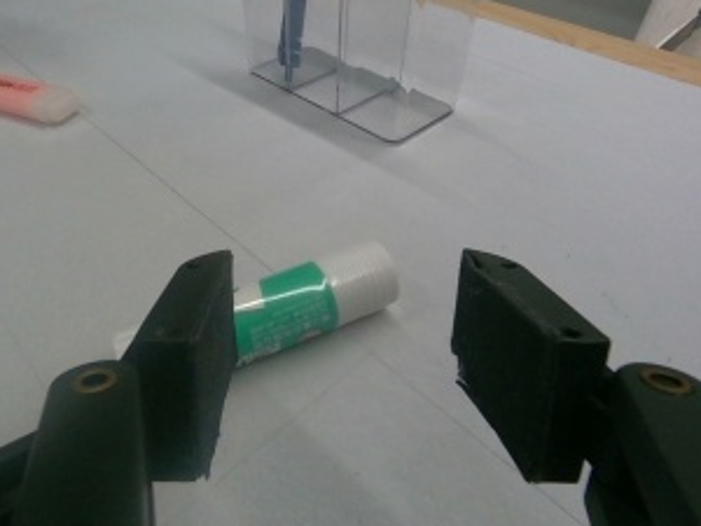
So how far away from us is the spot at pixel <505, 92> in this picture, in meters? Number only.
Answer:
0.324
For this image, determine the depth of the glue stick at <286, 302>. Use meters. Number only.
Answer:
0.165
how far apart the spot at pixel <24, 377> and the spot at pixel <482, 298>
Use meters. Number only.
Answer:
0.157
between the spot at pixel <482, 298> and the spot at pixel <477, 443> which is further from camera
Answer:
spot at pixel <477, 443>
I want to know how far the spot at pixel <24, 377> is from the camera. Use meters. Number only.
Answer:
0.164
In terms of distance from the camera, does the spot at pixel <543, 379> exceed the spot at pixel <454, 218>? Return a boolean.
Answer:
False
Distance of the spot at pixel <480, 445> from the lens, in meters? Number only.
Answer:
0.161
